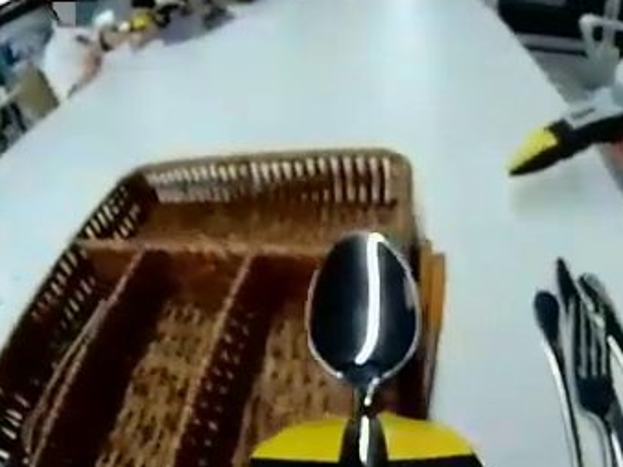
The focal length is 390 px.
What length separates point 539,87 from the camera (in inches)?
17.17

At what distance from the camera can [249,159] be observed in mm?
301

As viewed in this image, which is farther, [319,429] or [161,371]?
[161,371]

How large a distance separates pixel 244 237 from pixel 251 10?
137.5cm

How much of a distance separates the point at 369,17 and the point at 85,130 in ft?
2.279

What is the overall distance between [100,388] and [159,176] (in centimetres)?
19.7

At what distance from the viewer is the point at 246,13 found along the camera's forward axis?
1295 mm

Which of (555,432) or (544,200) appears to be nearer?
(555,432)

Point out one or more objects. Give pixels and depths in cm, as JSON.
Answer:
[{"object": "long white table", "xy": [327, 76], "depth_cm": 55.7}, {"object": "shiny steel spoon", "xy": [362, 318], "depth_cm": 13.4}, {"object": "brown wicker cutlery tray", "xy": [179, 353], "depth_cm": 23.2}]

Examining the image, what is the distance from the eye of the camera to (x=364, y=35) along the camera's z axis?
2.356 feet

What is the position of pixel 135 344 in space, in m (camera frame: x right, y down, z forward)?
(-0.118, 0.071, 0.234)

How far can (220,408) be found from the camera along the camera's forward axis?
178mm

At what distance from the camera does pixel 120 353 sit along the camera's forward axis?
0.220 metres

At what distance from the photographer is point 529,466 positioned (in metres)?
0.143

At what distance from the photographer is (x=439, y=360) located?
0.200 m

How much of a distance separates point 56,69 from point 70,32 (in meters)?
0.169

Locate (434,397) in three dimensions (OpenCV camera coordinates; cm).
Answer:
(6.3, 8.6, 18.5)

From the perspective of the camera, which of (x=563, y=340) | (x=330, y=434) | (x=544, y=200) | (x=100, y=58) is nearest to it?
(x=330, y=434)
